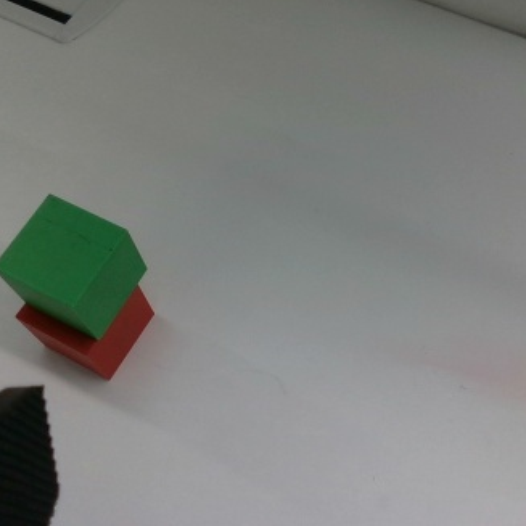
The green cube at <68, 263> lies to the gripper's left.
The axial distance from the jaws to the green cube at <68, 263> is 250 millimeters.
